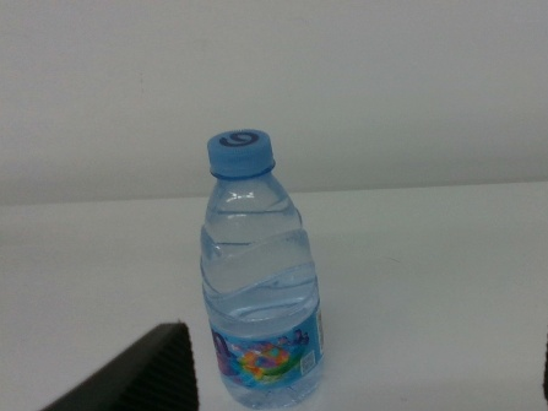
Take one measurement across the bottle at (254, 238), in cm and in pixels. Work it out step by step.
Physical size ≈ 16.0 cm
Opposite edges: (243, 130), (273, 407)
Size in pixels = √((273 − 243)² + (407 − 130)²) = 279 px
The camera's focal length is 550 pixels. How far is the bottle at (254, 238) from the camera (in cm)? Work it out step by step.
Depth = focal length × physical size / size in pixels = 550 × 16.0 / 279 = 31.5 cm
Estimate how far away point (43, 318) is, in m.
0.417
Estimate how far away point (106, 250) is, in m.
0.504
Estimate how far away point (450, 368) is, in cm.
35.5
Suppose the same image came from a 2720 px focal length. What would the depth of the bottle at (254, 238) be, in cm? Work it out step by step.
Depth = focal length × physical size / size in pixels = 2720 × 16.0 / 279 = 156.0 cm
